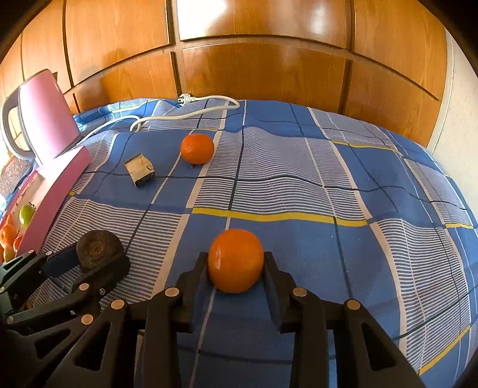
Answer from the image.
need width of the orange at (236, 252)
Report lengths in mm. 33 millimeters
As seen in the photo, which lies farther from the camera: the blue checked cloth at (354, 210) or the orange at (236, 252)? The blue checked cloth
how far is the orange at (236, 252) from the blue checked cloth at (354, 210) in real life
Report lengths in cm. 12.7 centimeters
